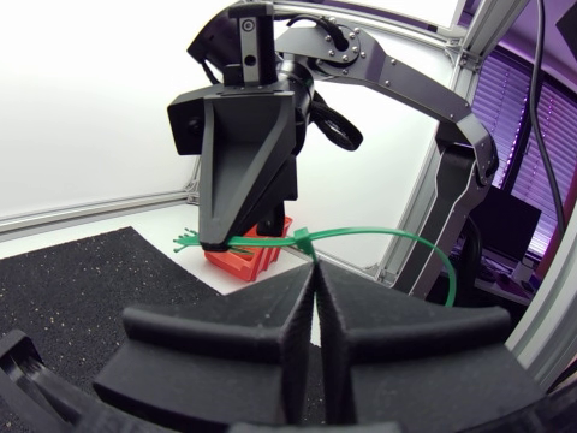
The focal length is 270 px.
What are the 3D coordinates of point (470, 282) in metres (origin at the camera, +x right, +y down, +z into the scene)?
(0.607, 0.236, 0.756)

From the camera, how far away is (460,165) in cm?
32.4

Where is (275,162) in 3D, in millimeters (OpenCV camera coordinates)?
(-6, -25, 126)

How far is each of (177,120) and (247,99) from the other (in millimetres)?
78

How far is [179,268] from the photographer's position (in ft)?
1.817

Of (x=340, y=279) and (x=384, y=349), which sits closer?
(x=384, y=349)

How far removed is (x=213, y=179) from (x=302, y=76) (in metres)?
0.150

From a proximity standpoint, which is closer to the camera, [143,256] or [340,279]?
[340,279]

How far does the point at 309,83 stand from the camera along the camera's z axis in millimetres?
221

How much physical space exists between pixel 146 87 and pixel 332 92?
54.7 centimetres

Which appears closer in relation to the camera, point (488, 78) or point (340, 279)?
point (340, 279)

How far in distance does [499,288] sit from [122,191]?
176.4 cm

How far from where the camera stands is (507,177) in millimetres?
1813

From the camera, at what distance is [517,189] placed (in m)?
1.855

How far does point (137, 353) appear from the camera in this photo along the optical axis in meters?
0.036

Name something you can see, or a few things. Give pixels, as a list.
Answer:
- tie [374, 230]

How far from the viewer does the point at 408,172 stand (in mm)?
722

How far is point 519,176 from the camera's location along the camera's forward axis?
5.977 feet
